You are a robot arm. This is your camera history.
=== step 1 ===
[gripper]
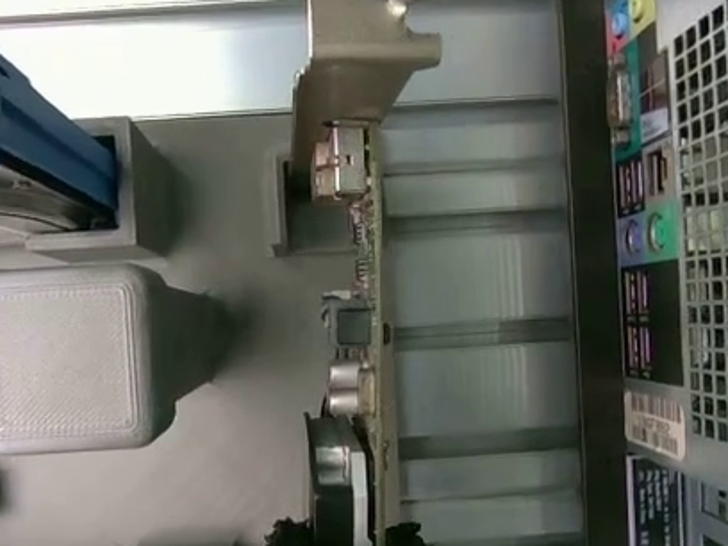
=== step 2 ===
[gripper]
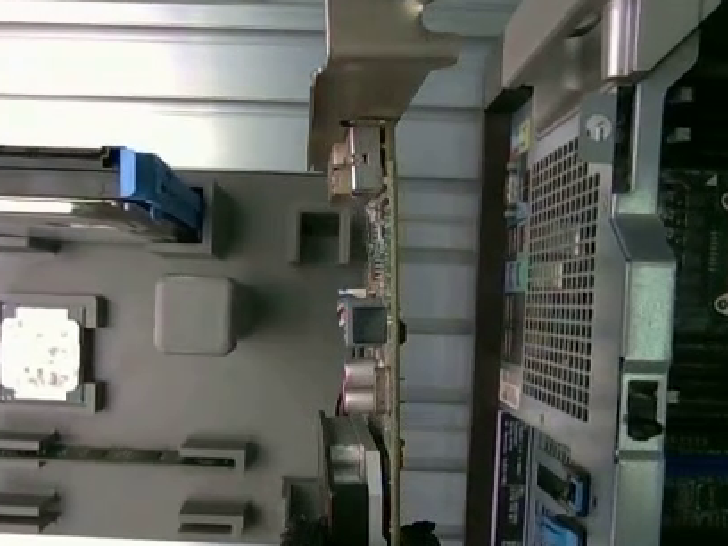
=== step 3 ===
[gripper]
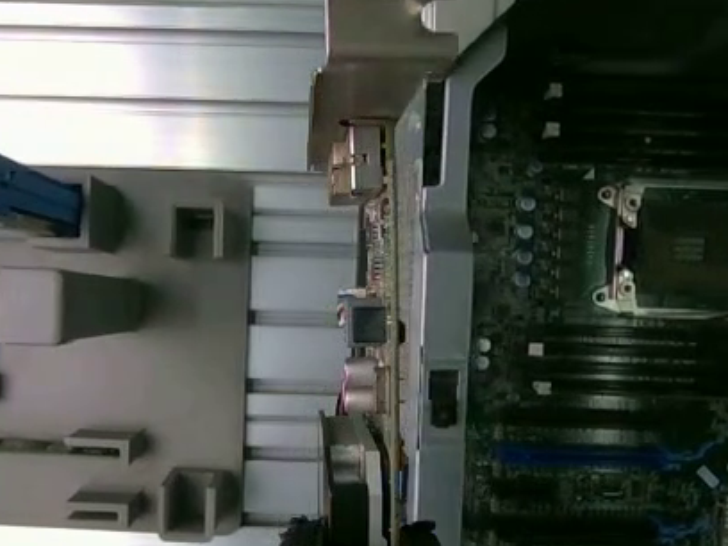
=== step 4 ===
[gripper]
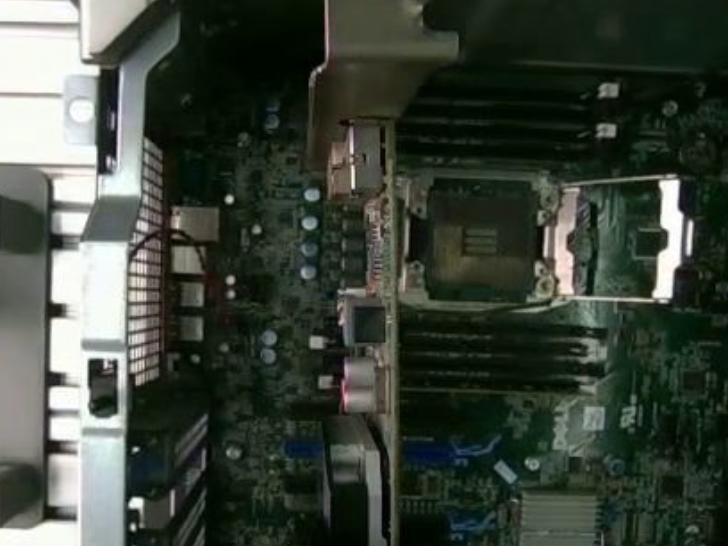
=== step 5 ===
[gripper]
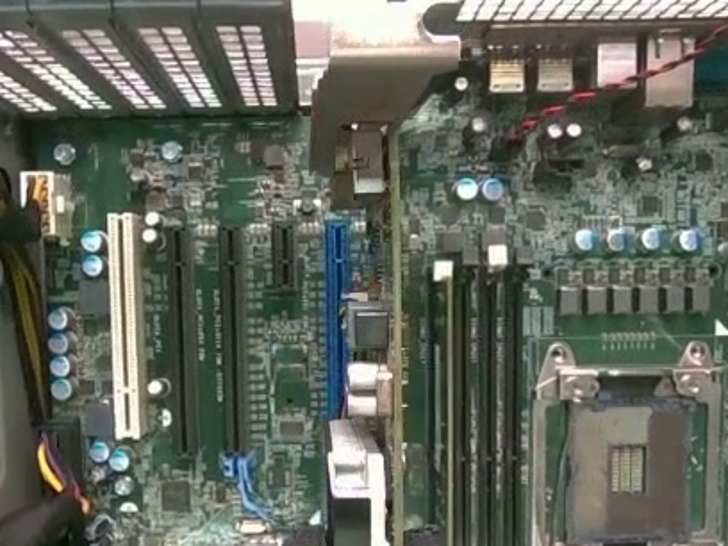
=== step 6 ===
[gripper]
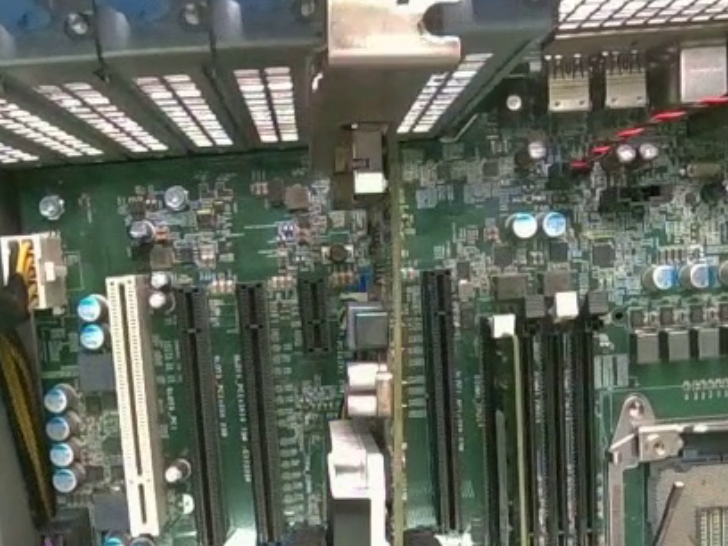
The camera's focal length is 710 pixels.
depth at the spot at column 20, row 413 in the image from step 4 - 39 cm
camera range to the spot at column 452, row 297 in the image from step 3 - 24 cm
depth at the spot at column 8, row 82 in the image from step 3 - 40 cm
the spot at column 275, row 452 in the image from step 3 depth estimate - 40 cm
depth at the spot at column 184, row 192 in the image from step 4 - 37 cm
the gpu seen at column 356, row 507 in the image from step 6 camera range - 13 cm
